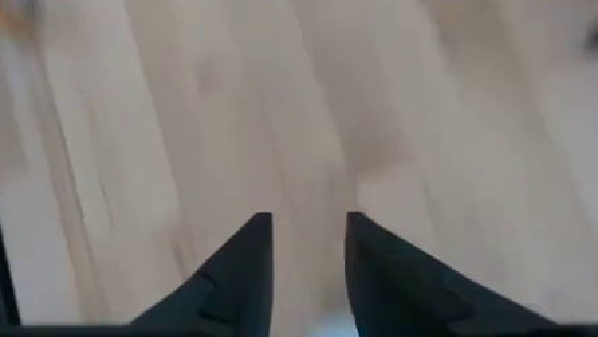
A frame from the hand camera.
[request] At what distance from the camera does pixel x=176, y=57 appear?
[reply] Approximately 35.8 centimeters.
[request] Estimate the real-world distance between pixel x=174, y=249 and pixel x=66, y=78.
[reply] Straight line: 18.9 centimeters.
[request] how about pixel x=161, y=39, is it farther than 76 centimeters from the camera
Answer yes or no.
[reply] No.
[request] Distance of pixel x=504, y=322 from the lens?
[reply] The depth is 5.8 centimeters.
